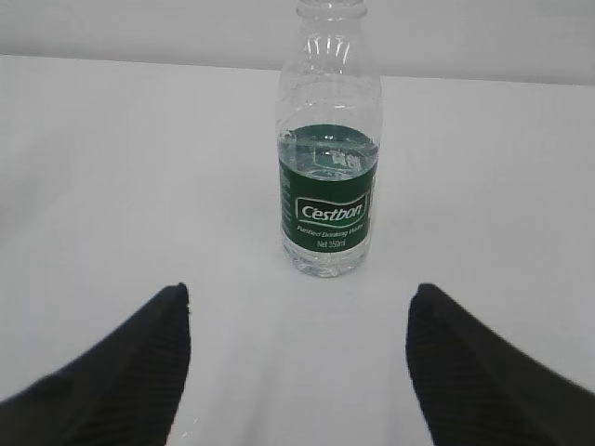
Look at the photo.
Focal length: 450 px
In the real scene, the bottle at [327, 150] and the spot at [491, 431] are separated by 0.175 m, point to point.
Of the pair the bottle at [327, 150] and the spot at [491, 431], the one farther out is the bottle at [327, 150].
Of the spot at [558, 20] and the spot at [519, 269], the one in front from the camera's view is the spot at [519, 269].
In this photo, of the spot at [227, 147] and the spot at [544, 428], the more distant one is the spot at [227, 147].
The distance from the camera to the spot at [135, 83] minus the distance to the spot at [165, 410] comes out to 0.439 m.
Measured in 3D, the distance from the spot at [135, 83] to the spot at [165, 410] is 0.506 m.
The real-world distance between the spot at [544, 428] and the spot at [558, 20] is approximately 0.530 m.
